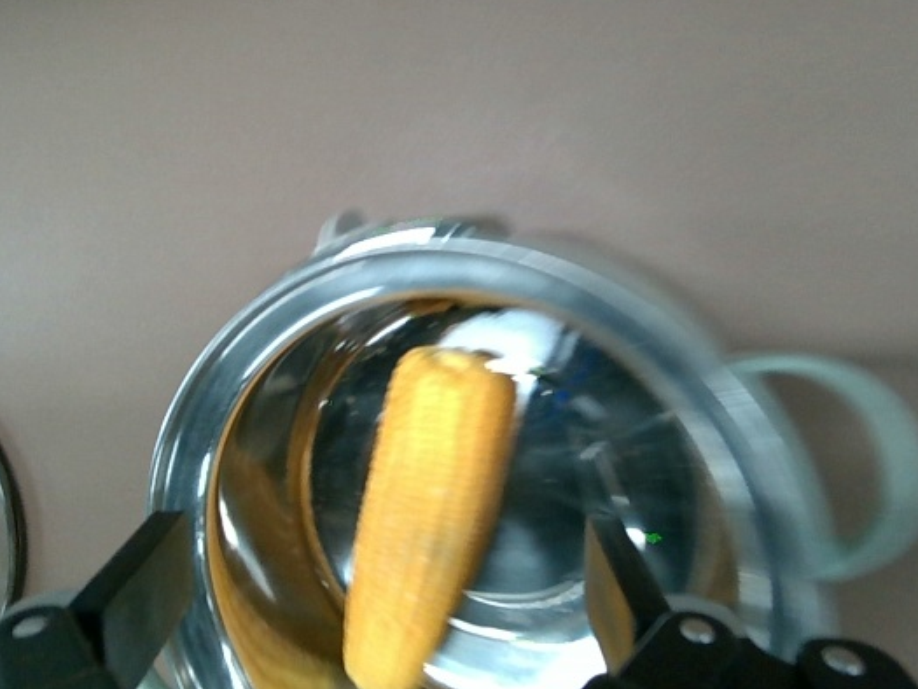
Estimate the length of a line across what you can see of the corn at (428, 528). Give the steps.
Real size ≈ 5.5 cm
Edges: (359, 512), (487, 542)
Size in pixels = √((487 - 359)² + (542 - 512)²) = 131 px
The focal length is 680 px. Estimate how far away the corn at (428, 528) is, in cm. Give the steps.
Depth = focal length × real size / size in pixels = 680 × 5.5 / 131 = 28.5 cm
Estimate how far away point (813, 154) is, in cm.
31.7
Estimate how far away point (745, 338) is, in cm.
32.8
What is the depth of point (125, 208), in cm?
43.6
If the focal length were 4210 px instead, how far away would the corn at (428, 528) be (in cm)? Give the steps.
Depth = focal length × real size / size in pixels = 4210 × 5.5 / 131 = 176.8 cm
